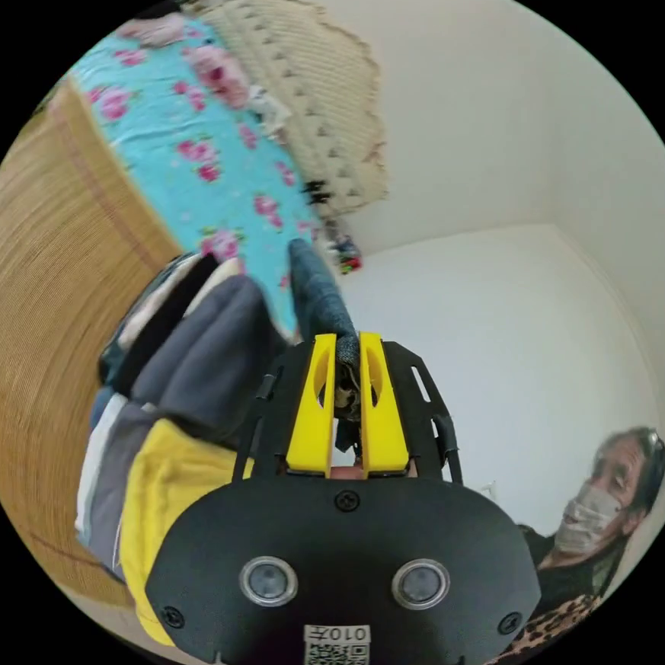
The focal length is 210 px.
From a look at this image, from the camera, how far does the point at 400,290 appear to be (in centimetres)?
173.7

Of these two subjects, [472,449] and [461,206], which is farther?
[461,206]

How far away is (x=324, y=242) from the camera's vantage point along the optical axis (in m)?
1.716

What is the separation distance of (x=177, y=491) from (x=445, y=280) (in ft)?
6.340

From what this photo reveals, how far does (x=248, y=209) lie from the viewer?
0.762m

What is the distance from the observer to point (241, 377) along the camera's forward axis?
0.841 ft

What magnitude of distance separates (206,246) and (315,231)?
114.2cm

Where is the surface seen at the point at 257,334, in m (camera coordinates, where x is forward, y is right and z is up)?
(0.283, -0.103, -0.002)

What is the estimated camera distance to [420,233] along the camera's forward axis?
192.8cm

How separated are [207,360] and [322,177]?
5.709ft

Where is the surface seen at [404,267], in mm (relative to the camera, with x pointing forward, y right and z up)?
(1879, 666, 606)

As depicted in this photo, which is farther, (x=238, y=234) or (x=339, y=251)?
(x=339, y=251)

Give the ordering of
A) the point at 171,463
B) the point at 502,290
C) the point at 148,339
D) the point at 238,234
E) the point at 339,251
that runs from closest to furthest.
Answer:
1. the point at 171,463
2. the point at 148,339
3. the point at 238,234
4. the point at 502,290
5. the point at 339,251

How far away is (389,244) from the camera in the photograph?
2.057m

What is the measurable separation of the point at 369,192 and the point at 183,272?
5.756 feet

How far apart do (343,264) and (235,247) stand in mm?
1518

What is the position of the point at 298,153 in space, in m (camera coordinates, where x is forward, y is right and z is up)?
(1.268, -0.259, 1.347)

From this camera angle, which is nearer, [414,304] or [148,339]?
[148,339]

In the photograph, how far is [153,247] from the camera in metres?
0.374

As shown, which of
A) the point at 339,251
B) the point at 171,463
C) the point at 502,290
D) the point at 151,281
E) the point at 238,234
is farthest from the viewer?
the point at 339,251

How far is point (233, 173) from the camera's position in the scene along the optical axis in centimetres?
68.6

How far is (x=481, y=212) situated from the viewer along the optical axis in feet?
5.329

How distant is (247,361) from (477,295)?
5.629 feet
